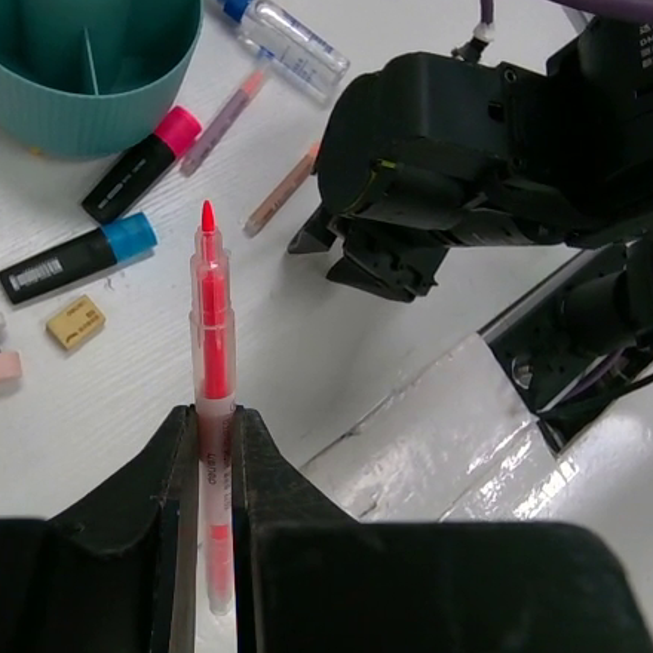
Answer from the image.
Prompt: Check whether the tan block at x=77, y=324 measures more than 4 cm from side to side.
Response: No

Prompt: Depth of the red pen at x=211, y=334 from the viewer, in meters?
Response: 0.123 m

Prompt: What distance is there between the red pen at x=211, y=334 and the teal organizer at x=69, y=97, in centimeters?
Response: 24.8 cm

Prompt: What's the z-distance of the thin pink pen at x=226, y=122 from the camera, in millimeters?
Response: 437 mm

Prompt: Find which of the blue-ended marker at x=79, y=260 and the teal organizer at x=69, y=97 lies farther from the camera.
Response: The blue-ended marker

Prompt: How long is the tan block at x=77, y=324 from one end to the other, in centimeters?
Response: 3.6 cm

